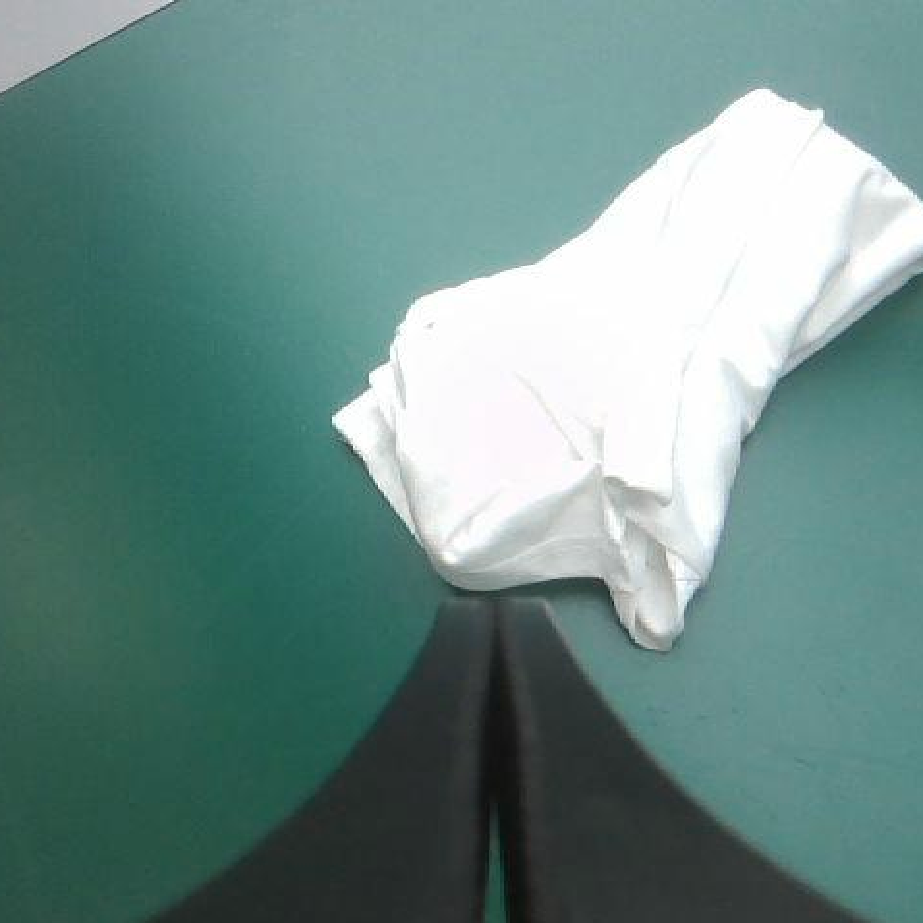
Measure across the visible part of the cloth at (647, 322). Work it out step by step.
True size ≈ 28.8 cm
Endpoints: (463, 587), (798, 107)
Size in the image = sqrt((798 - 463)^2 + (587 - 107)^2) = 585 px
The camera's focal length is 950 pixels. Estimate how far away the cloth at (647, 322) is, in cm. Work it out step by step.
Depth = focal length * true size / size in the image = 950 * 28.8 / 585 = 46.8 cm
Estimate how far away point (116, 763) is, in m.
0.426
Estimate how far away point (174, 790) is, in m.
0.419
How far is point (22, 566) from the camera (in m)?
0.468
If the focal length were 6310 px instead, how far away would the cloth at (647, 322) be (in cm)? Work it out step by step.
Depth = focal length * true size / size in the image = 6310 * 28.8 / 585 = 310.6 cm
